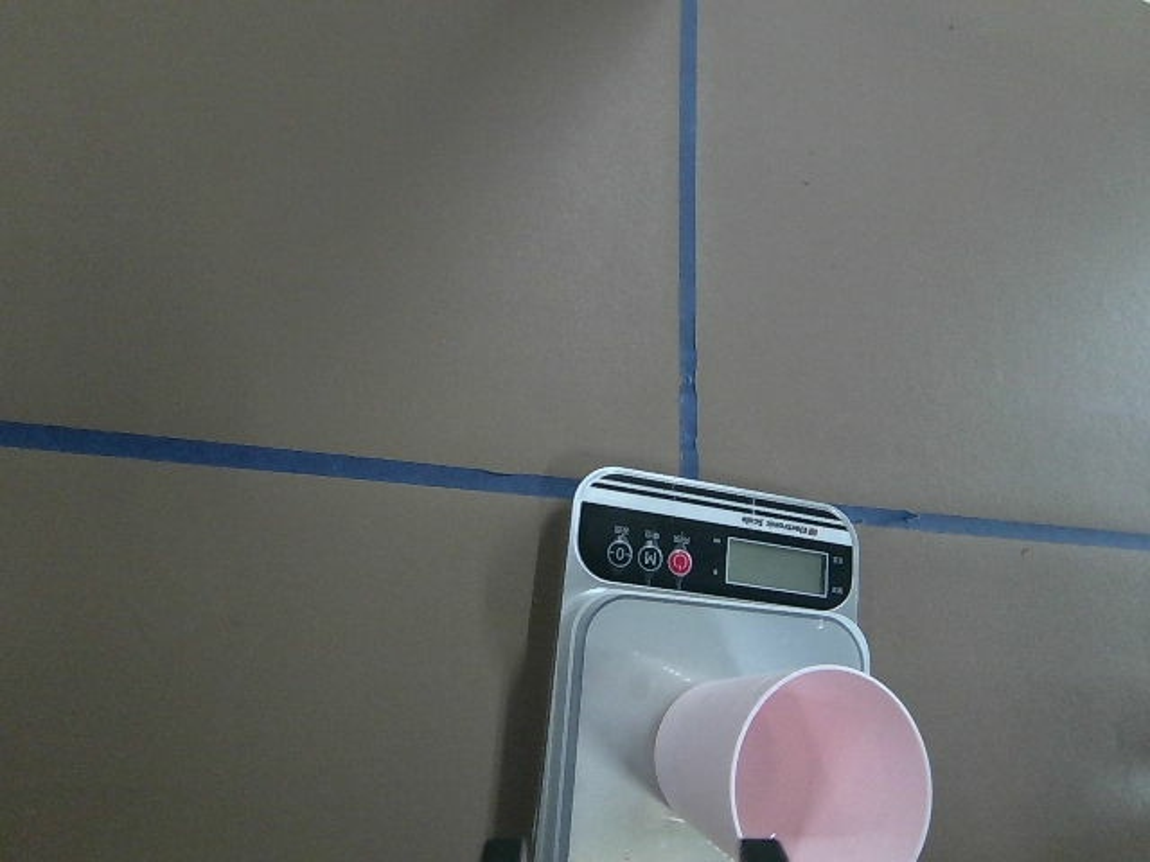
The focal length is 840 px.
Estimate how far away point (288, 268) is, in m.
0.37
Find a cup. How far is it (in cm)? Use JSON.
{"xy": [804, 758], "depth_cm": 33.2}
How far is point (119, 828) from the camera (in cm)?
30.5
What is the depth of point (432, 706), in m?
0.35
